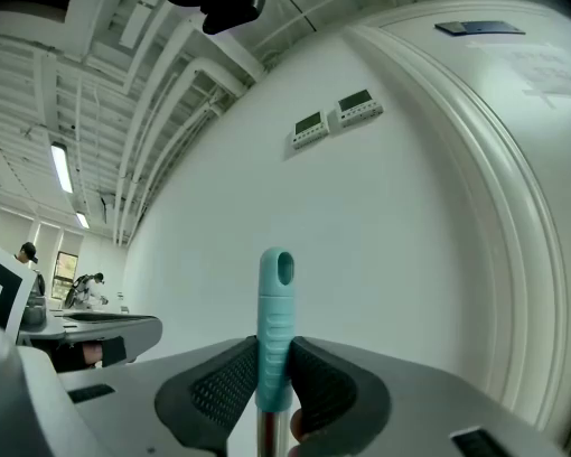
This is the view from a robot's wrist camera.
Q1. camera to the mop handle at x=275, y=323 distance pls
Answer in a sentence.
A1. The depth is 3.6 inches.

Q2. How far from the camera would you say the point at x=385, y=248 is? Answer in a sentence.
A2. The point at x=385, y=248 sits about 7.9 inches away.

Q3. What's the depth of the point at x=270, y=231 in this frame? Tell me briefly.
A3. Around 13.2 inches.

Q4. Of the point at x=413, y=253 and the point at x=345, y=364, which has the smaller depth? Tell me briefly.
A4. The point at x=345, y=364, it seems.

